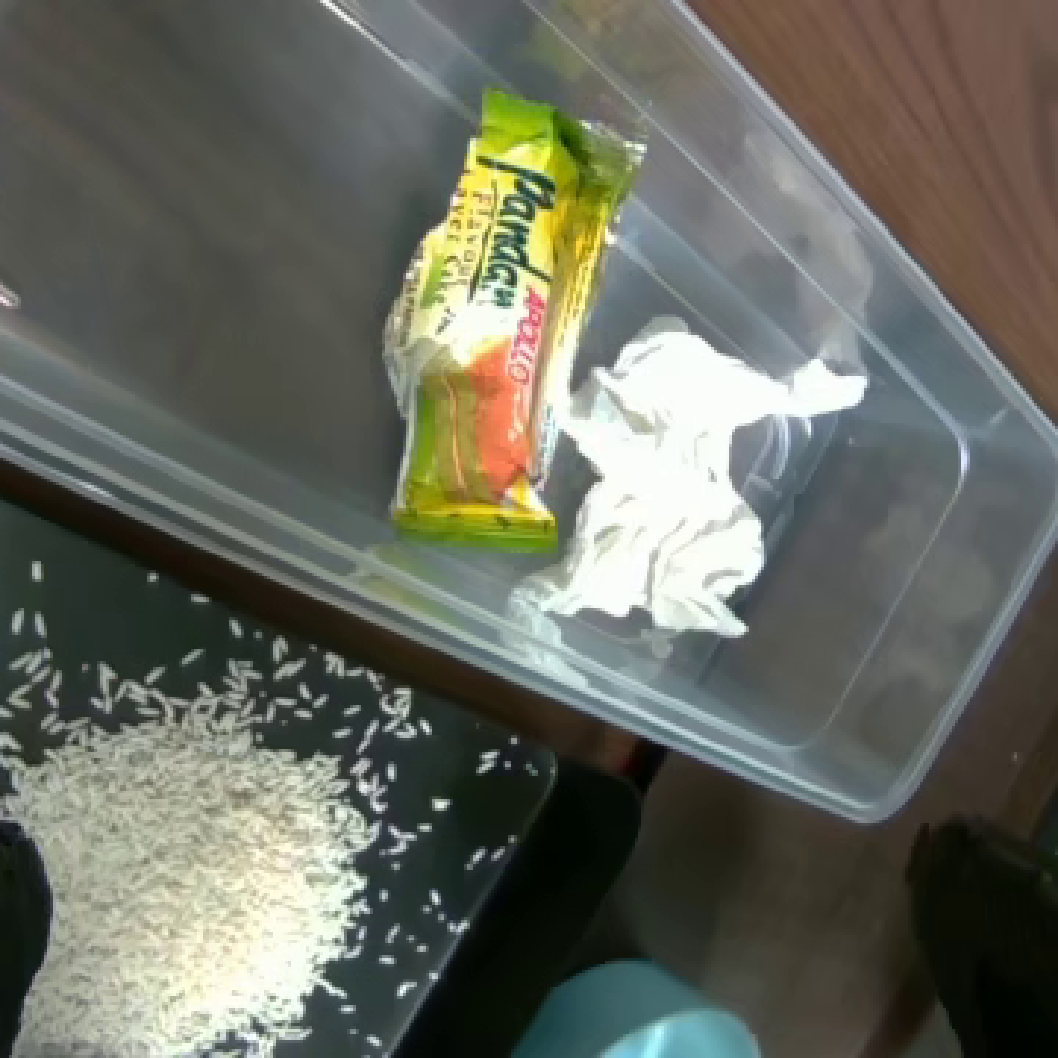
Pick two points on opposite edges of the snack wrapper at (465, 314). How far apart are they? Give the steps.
Physical span ≈ 5.1 cm
Endpoints: (396, 301), (578, 337)
Span in pixels = √((578 − 396)² + (337 − 301)²) = 186 px
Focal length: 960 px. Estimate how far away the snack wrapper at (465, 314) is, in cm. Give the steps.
Distance from the camera = focal length × physical span / span in pixels = 960 × 5.1 / 186 = 26.3 cm
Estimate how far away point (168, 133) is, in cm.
24.1
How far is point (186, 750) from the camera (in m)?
0.287
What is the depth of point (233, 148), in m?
0.249
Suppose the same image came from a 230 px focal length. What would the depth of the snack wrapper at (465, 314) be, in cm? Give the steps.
Distance from the camera = focal length × physical span / span in pixels = 230 × 5.1 / 186 = 6.3 cm
